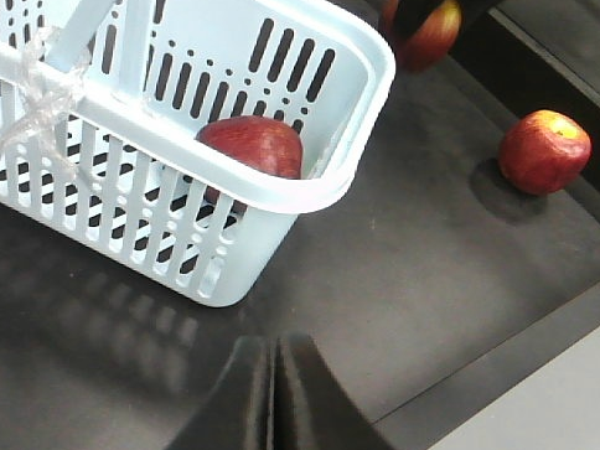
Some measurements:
ok so the basket seen at [308, 192] and the spot at pixel [511, 5], which one is further away from the camera in this shot -> the spot at pixel [511, 5]
Between the spot at pixel [346, 108] and the basket seen at [308, 192], what's the distance in millimetres? -> approx. 154 millimeters
Which object, the spot at pixel [156, 108] or the spot at pixel [356, 53], has more distance to the camera? -> the spot at pixel [156, 108]
Please tell me the depth of the spot at pixel [346, 108] as seen from the camera. Give it in millimetres. -> approx. 436 millimeters
which one is more distant the spot at pixel [536, 10] or the spot at pixel [520, 377] -> the spot at pixel [536, 10]
From the spot at pixel [217, 366], how far is the spot at pixel [156, 108] in millimetres? -> approx. 229 millimeters
What is the distance between the camera and the spot at pixel [217, 366] in millimetres? -> approx. 391 millimeters
Distance from the spot at pixel [536, 10] to the spot at pixel [511, 5] in millimetres? -> approx. 82 millimeters
